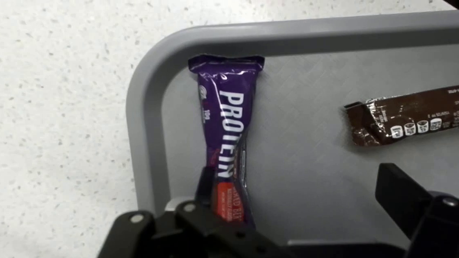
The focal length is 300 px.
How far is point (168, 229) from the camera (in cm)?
10.9
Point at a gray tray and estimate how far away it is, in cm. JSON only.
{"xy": [342, 61], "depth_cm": 21.4}
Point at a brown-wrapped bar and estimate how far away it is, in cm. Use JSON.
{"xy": [389, 118], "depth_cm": 19.6}
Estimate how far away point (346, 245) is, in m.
0.092
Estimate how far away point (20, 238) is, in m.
0.227
